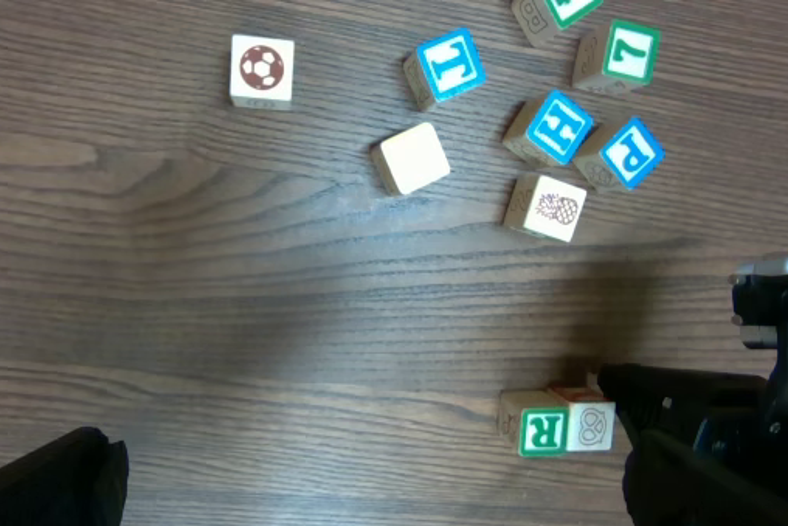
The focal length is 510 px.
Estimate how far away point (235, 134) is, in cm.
28.0
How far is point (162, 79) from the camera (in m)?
0.271
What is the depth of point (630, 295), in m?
0.326
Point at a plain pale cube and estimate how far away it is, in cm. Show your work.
Location: (408, 155)
Opposite edges: (383, 173), (440, 147)
Span in the image = √((440 - 383)² + (173 - 147)²) = 63 px
True span ≈ 3.3 cm
Distance = focal length · true span / span in the image = 510 · 3.3 / 63 = 26.7 cm
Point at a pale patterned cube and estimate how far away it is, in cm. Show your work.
Location: (259, 55)
Opposite edges: (260, 107), (263, 37)
Span in the image = √((263 - 260)² + (107 - 37)²) = 70 px
True span ≈ 3.3 cm
Distance = focal length · true span / span in the image = 510 · 3.3 / 70 = 24.0 cm
